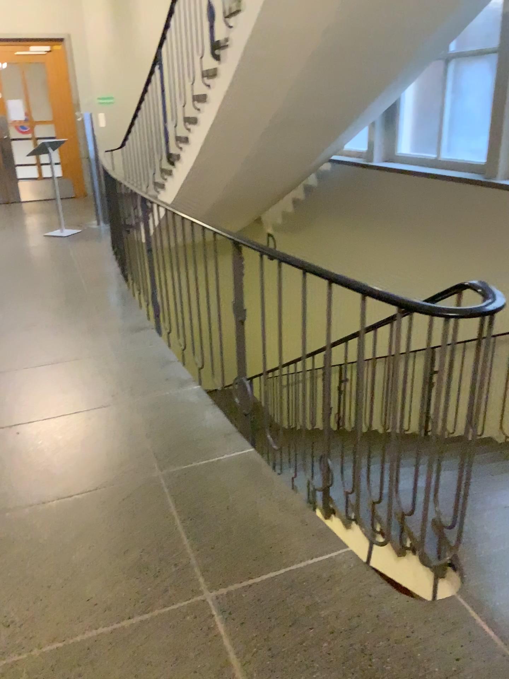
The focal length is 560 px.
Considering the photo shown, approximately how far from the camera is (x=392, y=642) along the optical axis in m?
1.55

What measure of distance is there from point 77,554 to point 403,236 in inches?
156

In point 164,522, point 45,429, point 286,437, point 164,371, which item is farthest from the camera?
point 286,437

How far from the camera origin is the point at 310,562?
5.98ft

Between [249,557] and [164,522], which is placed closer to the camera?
[249,557]

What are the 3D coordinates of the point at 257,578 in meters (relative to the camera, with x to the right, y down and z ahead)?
(0.01, 0.78, 1.77)

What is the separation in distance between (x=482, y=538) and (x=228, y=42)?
3.27 m

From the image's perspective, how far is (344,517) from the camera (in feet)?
9.16

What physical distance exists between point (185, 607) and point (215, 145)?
12.6ft

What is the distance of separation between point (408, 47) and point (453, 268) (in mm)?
1690

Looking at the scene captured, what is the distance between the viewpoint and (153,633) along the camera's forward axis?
160 cm

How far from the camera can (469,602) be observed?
5.51 ft

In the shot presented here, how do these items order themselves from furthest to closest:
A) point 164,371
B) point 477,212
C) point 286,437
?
1. point 477,212
2. point 286,437
3. point 164,371

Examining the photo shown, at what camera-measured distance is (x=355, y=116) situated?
457 centimetres

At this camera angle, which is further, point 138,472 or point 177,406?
point 177,406

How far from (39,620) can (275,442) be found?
2130 mm

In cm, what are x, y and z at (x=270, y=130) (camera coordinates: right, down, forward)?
(13, -160, 445)

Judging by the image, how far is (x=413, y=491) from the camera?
72.8 inches

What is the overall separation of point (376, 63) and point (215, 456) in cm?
287

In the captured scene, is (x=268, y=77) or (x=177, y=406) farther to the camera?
(x=268, y=77)

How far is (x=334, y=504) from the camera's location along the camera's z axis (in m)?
3.02

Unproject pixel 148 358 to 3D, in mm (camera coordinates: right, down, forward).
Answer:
(-635, 157, 3402)

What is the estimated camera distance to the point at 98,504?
7.04ft
